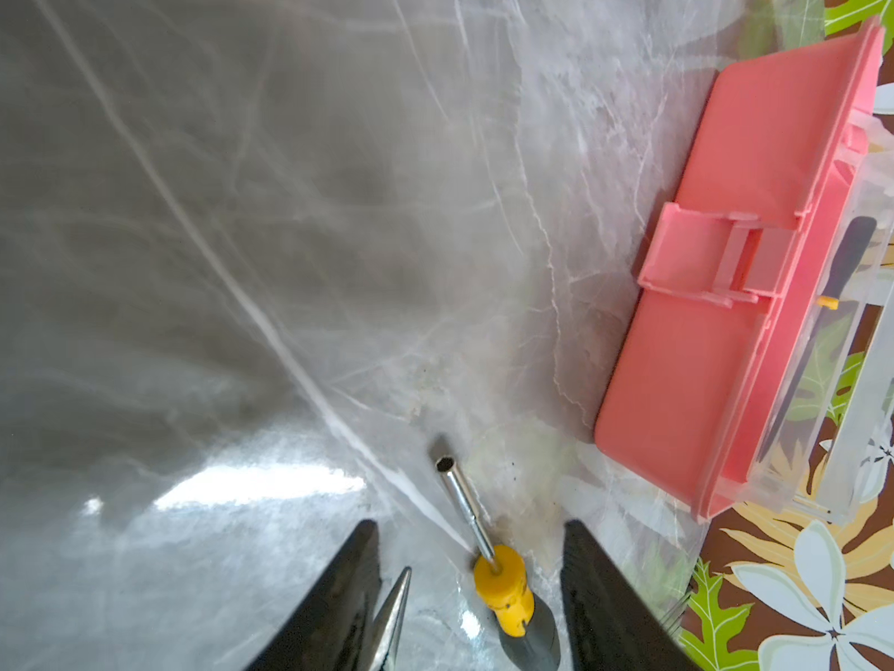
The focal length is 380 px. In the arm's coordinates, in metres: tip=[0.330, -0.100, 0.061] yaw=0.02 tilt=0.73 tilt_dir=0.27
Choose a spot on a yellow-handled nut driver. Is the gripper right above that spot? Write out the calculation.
Yellow-handled nut driver: pixel (525, 618)
Where the gripper would land: (365, 450)
Offset right in the image ≈ 0.070 m
Offset up in the image ≈ -0.114 m
Image right, in the arm's axes = (cos(yaw), sin(yaw)) = (cos(0.02), sin(0.02)) = (1.000, 0.020)
Image up, in the arm's axes = (-sin(yaw), cos(yaw)) = (-0.020, 1.000)
Move = offset right * image right + offset up * image up = 0.070 * (1.000, 0.020) + (-0.114) * (-0.020, 1.000) = (0.072, -0.113) m
New position = tip + move = (0.330, -0.100) + (0.072, -0.113) = (0.402, -0.213) m
Distance to move = sqrt(0.072^2 + (-0.113)^2) = 0.134 m
Lined up (within 0.02 m)? 0.134 >= 0.02, so no
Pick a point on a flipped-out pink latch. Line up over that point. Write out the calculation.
Flipped-out pink latch: pixel (715, 257)
Where the gripper would land: (365, 450)
Offset right in the image ≈ 0.195 m
Offset up in the image ≈ 0.052 m
Image right, in the arm's axes = (cos(yaw), sin(yaw)) = (cos(0.02), sin(0.02)) = (1.000, 0.020)
Image up, in the arm's axes = (-sin(yaw), cos(yaw)) = (-0.020, 1.000)
Move = offset right * image right + offset up * image up = 0.195 * (1.000, 0.020) + 0.052 * (-0.020, 1.000) = (0.194, 0.056) m
New position = tip + move = (0.330, -0.100) + (0.194, 0.056) = (0.524, -0.044) m
Distance to move = sqrt(0.194^2 + 0.056^2) = 0.202 m
Lined up already (within 0.02 m)? 0.202 >= 0.02, so no
